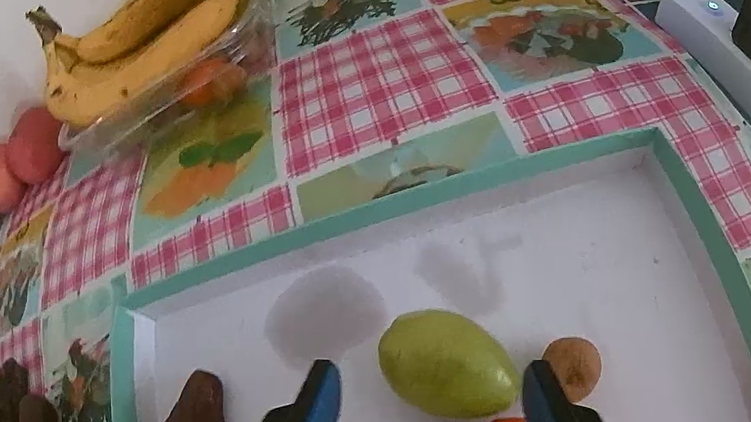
In the real world, the longest dimension of the green mango-shaped fruit near (439,361) is about 2 inches.
Going straight from the white adapter near (695,15) to the tan round fruit near (575,358) covers 9 inches.
In this photo, of the white adapter and the green mango-shaped fruit near (439,361), the more distant one is the white adapter.
